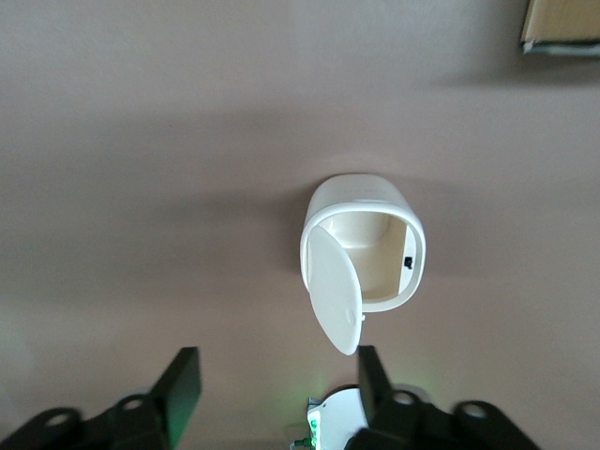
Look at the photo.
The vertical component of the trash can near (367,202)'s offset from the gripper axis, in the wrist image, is 4.9 centimetres up.
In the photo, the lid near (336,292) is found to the right of the gripper.
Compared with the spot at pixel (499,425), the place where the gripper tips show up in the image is higher.
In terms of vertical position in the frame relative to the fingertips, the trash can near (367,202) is further up.
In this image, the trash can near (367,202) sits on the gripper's right.
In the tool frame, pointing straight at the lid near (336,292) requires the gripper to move down.
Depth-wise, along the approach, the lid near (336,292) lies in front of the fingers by 19.3 centimetres.
